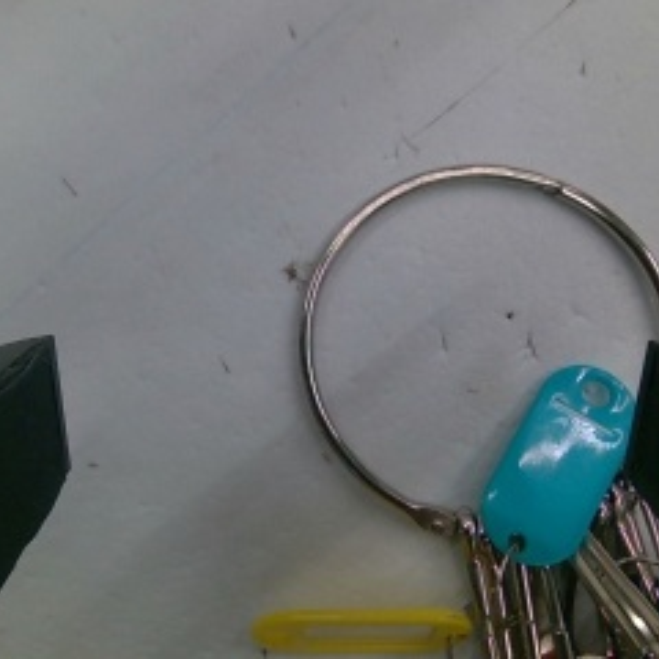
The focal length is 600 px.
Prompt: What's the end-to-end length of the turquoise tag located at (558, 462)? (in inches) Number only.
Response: 1.8

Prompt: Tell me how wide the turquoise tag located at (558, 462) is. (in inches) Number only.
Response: 0.9

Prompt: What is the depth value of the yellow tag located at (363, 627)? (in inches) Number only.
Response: 5.3

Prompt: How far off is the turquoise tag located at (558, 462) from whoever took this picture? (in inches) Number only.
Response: 5.1

